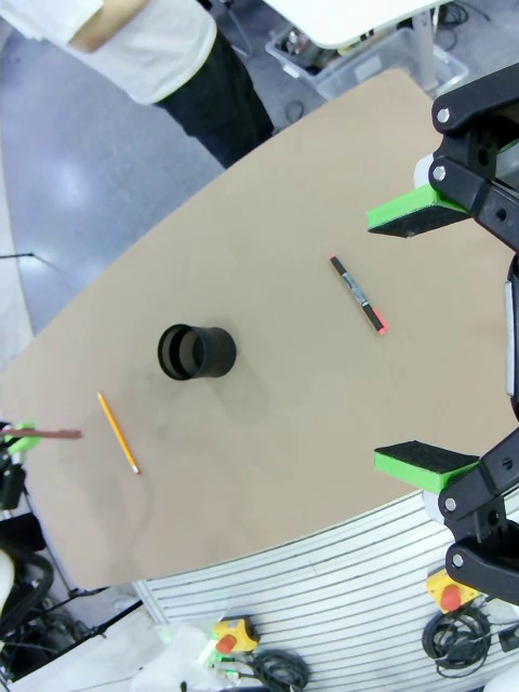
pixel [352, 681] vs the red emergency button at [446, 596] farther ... pixel [352, 681]
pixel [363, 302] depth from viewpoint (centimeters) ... 54
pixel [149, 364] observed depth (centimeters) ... 69
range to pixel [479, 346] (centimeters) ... 49
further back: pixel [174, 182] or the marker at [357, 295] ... pixel [174, 182]
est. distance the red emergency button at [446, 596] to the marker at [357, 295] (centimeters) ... 53
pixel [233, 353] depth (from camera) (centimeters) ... 62
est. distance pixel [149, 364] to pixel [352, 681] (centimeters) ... 87
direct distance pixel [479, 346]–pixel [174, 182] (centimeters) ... 174
